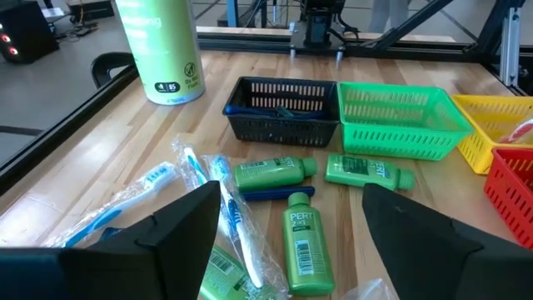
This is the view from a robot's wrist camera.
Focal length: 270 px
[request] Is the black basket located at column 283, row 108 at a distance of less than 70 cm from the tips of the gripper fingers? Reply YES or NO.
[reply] YES.
